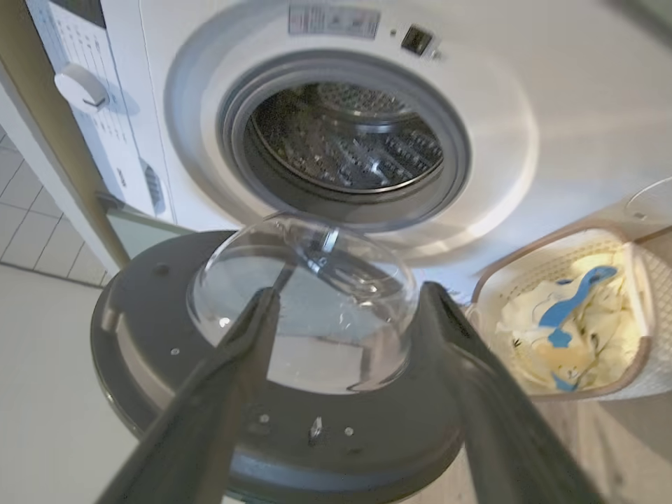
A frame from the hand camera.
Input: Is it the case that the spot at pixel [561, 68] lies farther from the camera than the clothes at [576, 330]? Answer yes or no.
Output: no
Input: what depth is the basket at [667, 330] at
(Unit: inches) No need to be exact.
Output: approx. 14 inches
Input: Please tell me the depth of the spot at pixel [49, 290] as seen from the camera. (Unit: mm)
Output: approx. 1263 millimetres
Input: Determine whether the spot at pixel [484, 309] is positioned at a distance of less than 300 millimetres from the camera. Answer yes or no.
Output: no
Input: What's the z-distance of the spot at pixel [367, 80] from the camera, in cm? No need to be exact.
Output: approx. 34 centimetres
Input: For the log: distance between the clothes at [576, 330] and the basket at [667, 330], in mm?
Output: approx. 105 millimetres
